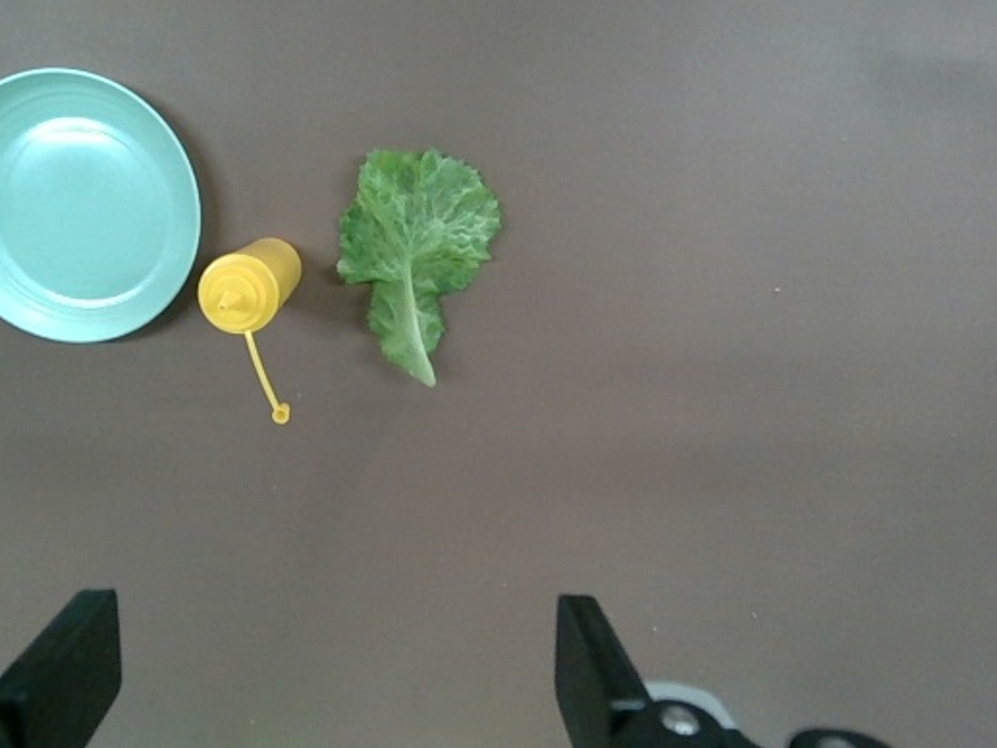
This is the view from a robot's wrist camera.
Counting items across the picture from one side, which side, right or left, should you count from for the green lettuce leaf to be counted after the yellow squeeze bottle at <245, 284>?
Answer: left
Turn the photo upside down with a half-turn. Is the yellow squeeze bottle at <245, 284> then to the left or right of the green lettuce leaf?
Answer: right
